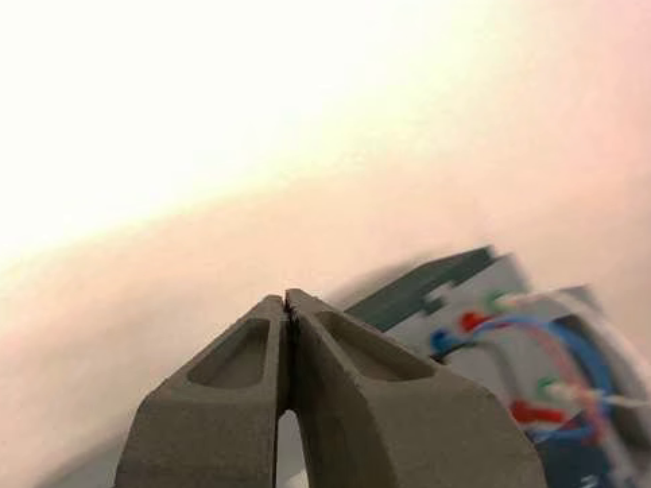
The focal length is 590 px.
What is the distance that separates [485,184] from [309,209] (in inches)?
5.87

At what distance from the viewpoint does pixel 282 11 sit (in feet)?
1.435

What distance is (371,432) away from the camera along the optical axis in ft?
0.254

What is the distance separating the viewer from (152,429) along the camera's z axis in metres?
0.074

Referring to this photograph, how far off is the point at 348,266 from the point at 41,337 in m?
0.209

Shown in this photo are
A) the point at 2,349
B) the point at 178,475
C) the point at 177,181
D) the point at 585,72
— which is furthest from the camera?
the point at 585,72

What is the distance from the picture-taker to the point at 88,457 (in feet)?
1.106

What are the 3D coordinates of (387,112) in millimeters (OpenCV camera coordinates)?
(46, -101, 454)

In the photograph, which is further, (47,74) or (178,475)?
(47,74)

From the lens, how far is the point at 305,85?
0.433 metres

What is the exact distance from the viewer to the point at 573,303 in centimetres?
37.4

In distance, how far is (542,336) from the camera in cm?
36.2

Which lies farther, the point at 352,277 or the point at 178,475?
the point at 352,277

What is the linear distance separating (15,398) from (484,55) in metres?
0.434

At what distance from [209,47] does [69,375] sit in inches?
9.61

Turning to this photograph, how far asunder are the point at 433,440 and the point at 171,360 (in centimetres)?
31.3

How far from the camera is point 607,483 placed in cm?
36.2

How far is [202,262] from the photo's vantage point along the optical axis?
382mm

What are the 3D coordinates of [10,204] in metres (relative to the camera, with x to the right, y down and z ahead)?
(-0.198, -0.025, 0.343)

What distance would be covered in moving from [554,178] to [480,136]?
72 mm

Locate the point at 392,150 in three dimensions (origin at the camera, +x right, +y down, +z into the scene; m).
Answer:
(0.050, -0.071, 0.450)

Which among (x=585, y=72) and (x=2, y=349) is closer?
(x=2, y=349)

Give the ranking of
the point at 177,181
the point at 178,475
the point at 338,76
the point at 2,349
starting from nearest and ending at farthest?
the point at 178,475 < the point at 2,349 < the point at 177,181 < the point at 338,76
